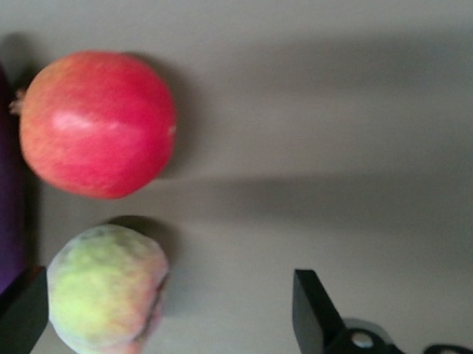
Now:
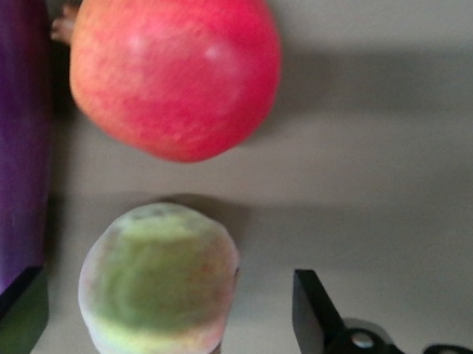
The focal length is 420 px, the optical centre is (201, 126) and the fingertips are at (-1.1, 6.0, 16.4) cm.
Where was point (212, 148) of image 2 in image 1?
[123, 190]
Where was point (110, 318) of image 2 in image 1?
[61, 313]
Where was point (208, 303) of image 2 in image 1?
[132, 300]
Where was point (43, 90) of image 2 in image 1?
[11, 146]
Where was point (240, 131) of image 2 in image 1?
[139, 178]
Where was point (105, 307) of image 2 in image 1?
[58, 304]
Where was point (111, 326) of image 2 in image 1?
[62, 318]
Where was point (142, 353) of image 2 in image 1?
[84, 337]
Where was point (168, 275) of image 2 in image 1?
[101, 280]
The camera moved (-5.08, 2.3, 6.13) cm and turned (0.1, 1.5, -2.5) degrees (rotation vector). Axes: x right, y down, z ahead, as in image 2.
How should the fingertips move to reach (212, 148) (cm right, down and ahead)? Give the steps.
In image 1: (123, 190)
Lens distortion: small
With the camera's turn undone = (123, 190) rotated by (-0.1, -1.5, 2.5) degrees = (109, 187)
Shift in x = 109 - 212 = -103 px
Pixels from centre = 109 - 201 = -92 px
Depth = (focal length * move right - pixels from centre * move ahead) / shift = (420 * (-5.08) - (-92) * 6.13) / (-103) = (-2133.6 - (-563.96)) / (-103) = -1569.64 / (-103) = 15.2 cm
Right of the camera = (x - centre x) * depth / focal length = (212 - 201) * 15.2 / 420 = 0.4 cm
Down from the camera = (y - centre y) * depth / focal length = (148 - 126) * 15.2 / 420 = 0.8 cm
From the fingertips = (right, down, depth) - fingertips = (0.4, 0.8, 15.2) - (-1.1, 6.0, 16.4) = (1.5, -5.2, -1.2) cm
Would the fingertips close on that exact spot? no
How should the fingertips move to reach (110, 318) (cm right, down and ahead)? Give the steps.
In image 1: (61, 313)
Lens distortion: small
With the camera's turn undone = (61, 313) rotated by (-0.1, -1.5, 2.5) degrees = (40, 309)
Shift in x = 40 - 110 = -70 px
Pixels from centre = 40 - 201 = -161 px
Depth = (focal length * move right - pixels from centre * move ahead) / shift = (420 * (-5.08) - (-161) * 6.13) / (-70) = (-2133.6 - (-986.93)) / (-70) = -1146.67 / (-70) = 16.4 cm
Right of the camera = (x - centre x) * depth / focal length = (110 - 201) * 16.4 / 420 = -3.6 cm
Down from the camera = (y - centre y) * depth / focal length = (318 - 126) * 16.4 / 420 = 7.5 cm
From the fingertips = (right, down, depth) - fingertips = (-3.6, 7.5, 16.4) - (-1.1, 6.0, 16.4) = (-2.5, 1.5, 0.0) cm
Would the fingertips close on that exact spot? maybe
